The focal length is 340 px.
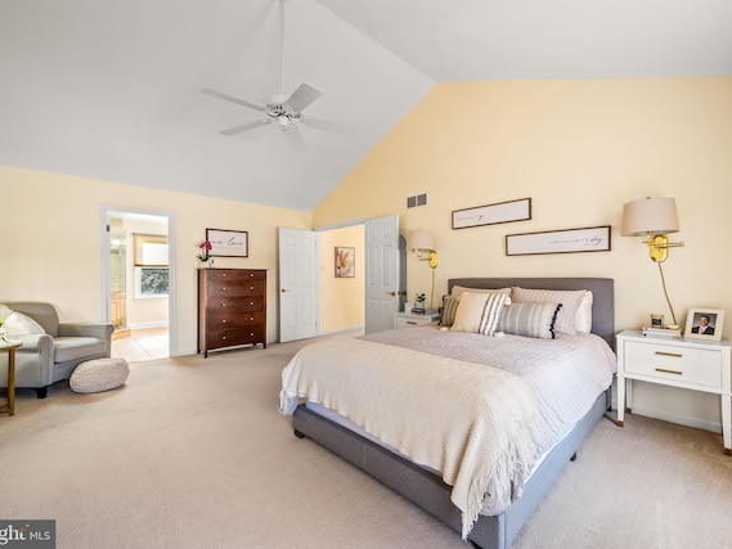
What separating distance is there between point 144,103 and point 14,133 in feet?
4.75

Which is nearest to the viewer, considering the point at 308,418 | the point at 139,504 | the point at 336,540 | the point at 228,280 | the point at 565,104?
the point at 336,540

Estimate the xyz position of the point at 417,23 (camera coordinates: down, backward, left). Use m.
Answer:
(-2.25, -3.00, -0.47)

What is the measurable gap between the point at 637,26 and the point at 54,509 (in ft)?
15.1

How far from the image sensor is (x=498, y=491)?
133 cm

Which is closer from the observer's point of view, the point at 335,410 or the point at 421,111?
the point at 335,410

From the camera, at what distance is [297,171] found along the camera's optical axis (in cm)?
556

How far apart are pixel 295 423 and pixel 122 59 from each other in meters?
3.64

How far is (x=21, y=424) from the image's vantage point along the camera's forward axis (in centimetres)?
289

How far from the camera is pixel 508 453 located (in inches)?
54.3

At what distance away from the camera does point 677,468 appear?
2.08 m

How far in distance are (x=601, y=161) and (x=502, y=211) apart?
1.04 meters

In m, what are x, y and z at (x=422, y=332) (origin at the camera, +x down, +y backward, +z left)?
(0.52, -3.01, -0.52)

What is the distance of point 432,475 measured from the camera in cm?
164

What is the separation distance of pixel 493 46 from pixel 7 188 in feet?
18.6

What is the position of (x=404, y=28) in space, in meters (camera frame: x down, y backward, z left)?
(-2.32, -3.16, -0.37)

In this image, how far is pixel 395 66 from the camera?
400cm

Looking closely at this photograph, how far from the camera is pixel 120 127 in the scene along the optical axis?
158 inches

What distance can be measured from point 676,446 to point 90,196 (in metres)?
6.76

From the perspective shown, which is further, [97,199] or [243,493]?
[97,199]

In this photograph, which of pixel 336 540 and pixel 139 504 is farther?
pixel 139 504

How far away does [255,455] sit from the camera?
7.71 ft

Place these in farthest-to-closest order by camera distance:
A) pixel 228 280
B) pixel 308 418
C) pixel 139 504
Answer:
pixel 228 280 > pixel 308 418 > pixel 139 504
